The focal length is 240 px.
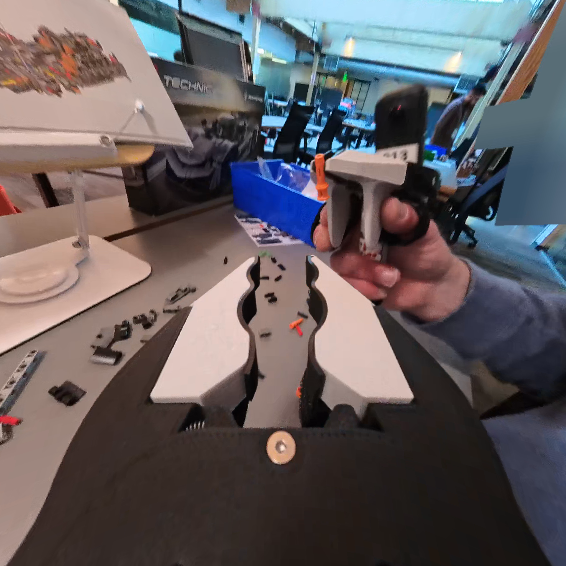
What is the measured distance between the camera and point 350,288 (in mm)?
104

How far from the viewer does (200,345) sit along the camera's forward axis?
3.04 inches

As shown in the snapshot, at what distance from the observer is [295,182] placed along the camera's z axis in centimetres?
66.7

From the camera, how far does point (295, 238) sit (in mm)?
549

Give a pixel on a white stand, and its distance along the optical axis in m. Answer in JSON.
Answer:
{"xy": [79, 275], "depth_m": 0.331}

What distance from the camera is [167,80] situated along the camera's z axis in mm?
410

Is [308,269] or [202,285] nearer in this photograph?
[308,269]

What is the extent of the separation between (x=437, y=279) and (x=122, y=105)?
0.407 meters

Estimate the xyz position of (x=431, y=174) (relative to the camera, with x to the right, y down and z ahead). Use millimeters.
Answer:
(107, -78, 171)

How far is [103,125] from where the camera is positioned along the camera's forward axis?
0.264 m

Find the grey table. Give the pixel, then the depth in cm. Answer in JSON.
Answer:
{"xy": [196, 245], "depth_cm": 45.2}

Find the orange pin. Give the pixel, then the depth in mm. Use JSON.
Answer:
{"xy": [320, 177], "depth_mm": 132}

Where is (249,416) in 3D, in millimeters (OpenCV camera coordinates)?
(-33, 131, 231)

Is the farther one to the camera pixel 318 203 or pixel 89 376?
pixel 318 203

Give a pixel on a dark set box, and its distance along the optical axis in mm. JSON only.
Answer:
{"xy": [208, 128], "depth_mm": 526}

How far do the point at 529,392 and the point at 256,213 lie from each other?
564 millimetres

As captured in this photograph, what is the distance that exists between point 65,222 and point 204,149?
1.023ft

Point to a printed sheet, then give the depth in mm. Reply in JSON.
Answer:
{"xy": [263, 233], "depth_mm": 539}

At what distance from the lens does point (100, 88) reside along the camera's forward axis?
0.272m

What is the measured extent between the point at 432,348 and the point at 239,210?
0.510 m

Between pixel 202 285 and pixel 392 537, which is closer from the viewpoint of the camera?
pixel 392 537

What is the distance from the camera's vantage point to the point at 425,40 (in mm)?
4976

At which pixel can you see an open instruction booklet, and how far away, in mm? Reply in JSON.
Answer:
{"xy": [61, 76], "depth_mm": 245}
